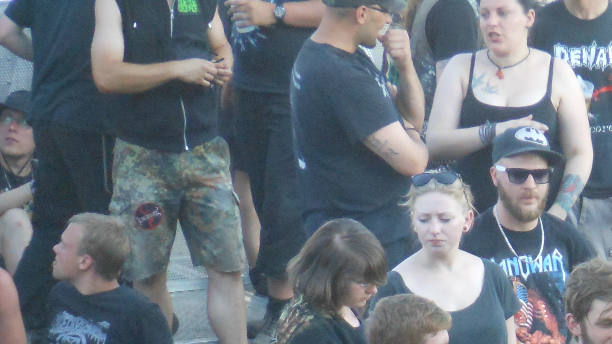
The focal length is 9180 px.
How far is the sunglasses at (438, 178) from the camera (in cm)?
2705.9
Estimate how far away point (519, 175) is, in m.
27.192
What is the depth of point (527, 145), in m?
27.082
